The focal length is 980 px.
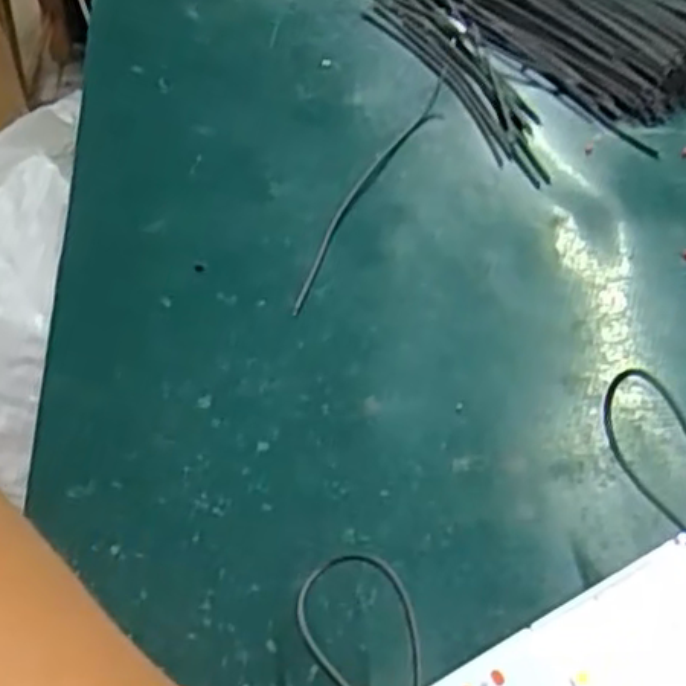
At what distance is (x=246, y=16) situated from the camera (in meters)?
0.40

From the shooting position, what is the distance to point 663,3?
1.065 ft

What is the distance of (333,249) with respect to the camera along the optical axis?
0.29 metres

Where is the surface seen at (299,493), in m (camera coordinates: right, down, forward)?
(-0.010, 0.036, 0.237)

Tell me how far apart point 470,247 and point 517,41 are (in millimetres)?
105

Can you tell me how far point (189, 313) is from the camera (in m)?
0.28

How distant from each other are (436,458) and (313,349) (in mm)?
50

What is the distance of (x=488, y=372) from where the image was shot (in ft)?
0.83

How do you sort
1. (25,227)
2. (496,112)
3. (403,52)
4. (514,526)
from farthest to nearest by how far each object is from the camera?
(25,227) > (403,52) > (496,112) > (514,526)

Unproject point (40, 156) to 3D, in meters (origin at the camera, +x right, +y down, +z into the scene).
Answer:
(-0.321, -0.198, 1.050)

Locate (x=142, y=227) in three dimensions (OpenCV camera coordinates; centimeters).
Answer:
(-6.3, -3.6, 31.3)

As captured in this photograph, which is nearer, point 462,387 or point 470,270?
point 462,387

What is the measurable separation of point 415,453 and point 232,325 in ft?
0.23

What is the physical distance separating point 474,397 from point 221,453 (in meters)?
0.07

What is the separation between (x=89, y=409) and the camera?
0.858 ft

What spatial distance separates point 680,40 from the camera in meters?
0.32

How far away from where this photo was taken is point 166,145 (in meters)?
0.34

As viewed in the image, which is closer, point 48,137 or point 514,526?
point 514,526

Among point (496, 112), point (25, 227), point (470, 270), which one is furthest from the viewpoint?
point (25, 227)

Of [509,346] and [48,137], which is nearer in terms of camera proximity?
[509,346]

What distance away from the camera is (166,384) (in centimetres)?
26.6

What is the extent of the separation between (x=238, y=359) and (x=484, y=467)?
75 mm

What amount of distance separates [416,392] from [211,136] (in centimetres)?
13.9
